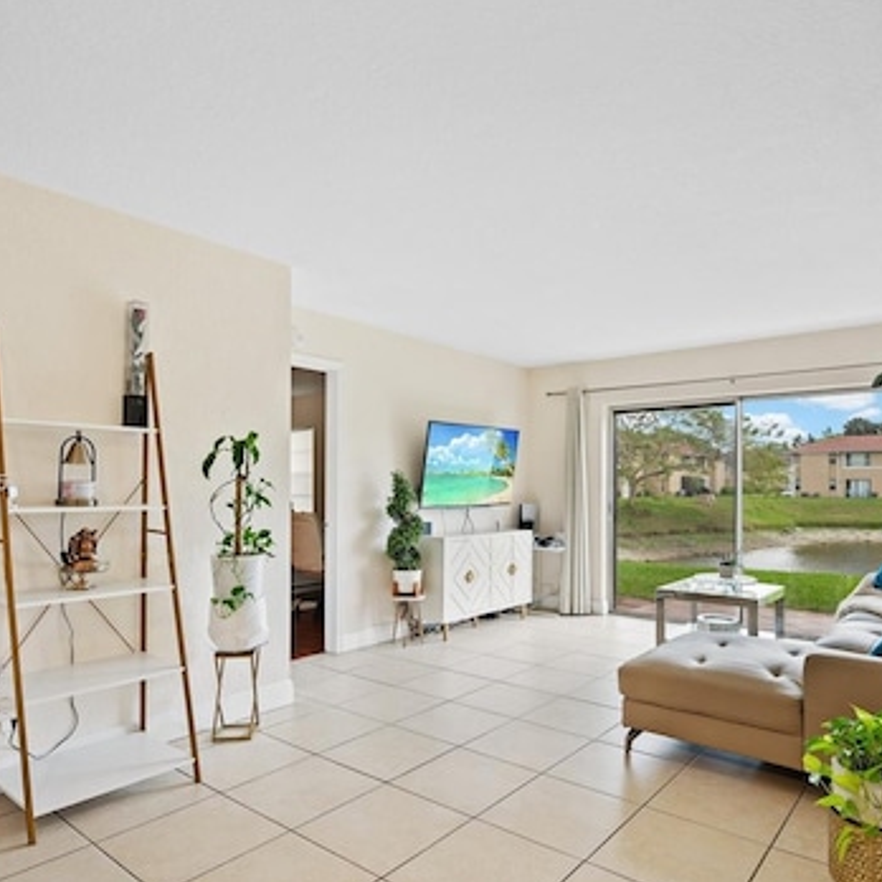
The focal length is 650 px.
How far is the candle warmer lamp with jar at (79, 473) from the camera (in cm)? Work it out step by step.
Endpoints: (79, 430), (76, 506)
Actual span: about 31.5 cm
Apparent span = sqrt((79 - 76)^2 + (506 - 430)^2) = 76 px
Depth = focal length * actual span / apparent span = 650 * 31.5 / 76 = 269.4 cm
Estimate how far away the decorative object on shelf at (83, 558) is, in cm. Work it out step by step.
Endpoints: (81, 528), (80, 590)
Actual span: about 25.2 cm
Apparent span = sqrt((81 - 80)^2 + (590 - 528)^2) = 62 px
Depth = focal length * actual span / apparent span = 650 * 25.2 / 62 = 264.2 cm
